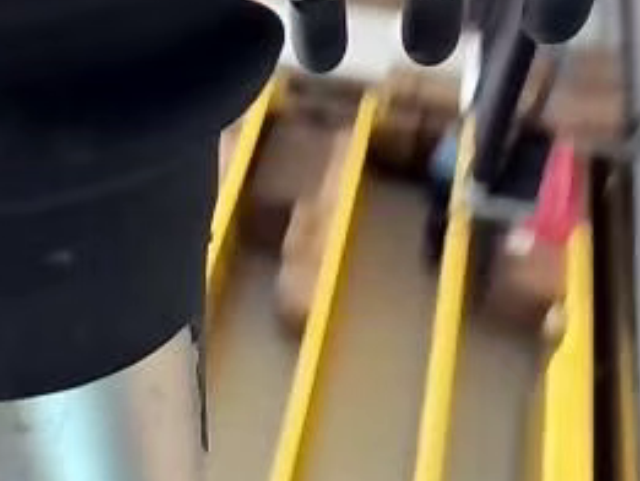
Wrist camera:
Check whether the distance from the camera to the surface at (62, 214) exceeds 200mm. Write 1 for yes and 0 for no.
0

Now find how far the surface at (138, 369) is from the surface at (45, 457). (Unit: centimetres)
around 1.9cm

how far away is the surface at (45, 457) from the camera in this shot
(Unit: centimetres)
around 9.8cm

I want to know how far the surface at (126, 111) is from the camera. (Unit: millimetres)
around 58mm

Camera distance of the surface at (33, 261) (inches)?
around 2.8in

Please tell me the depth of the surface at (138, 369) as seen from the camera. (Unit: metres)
around 0.094m

